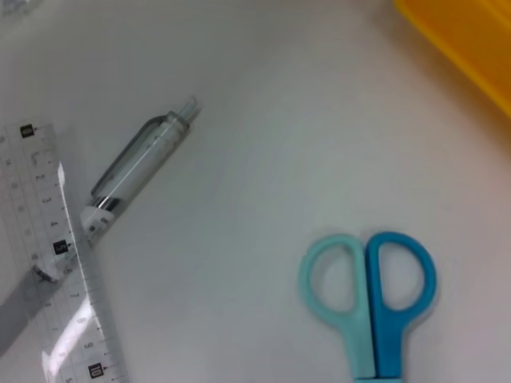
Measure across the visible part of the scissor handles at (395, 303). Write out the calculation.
Real size ≈ 2.3 cm
Opposite edges: (371, 306), (431, 301)
Apparent size = √((431 − 371)² + (306 − 301)²) = 60 px
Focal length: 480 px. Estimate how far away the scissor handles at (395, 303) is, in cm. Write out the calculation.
Distance = focal length × real size ÷ apparent size = 480 × 2.3 ÷ 60 = 18.4 cm
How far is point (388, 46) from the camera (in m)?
0.215
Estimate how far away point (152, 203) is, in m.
0.205
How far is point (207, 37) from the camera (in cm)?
22.1
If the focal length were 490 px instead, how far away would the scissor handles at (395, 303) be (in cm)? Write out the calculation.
Distance = focal length × real size ÷ apparent size = 490 × 2.3 ÷ 60 = 18.8 cm
